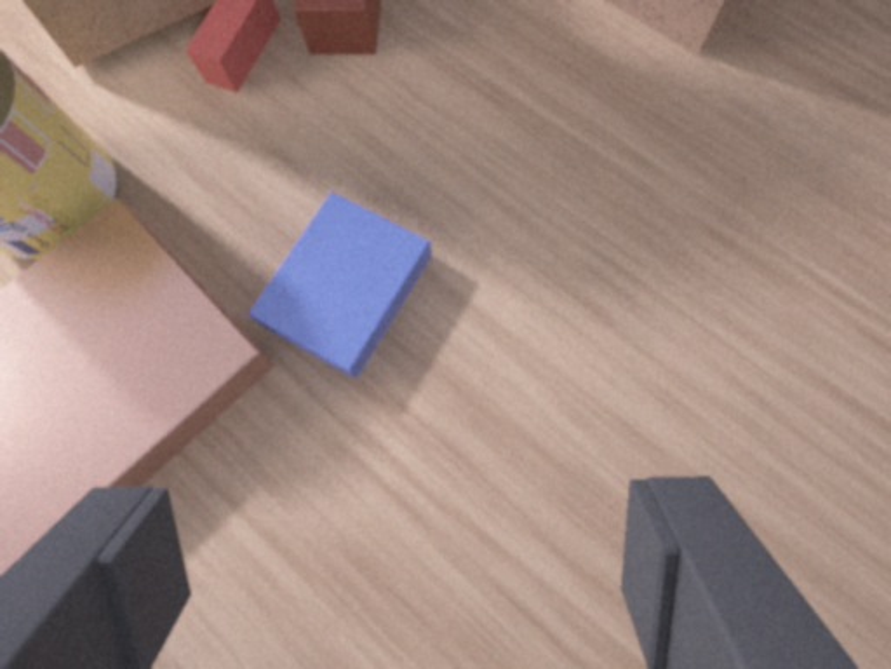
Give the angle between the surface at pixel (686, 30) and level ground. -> 90°
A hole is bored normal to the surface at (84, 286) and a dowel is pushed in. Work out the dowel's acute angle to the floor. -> 90°
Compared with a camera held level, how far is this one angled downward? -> 73°
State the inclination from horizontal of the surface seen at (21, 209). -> 90°
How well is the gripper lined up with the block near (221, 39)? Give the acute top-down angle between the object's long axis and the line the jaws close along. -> 66°
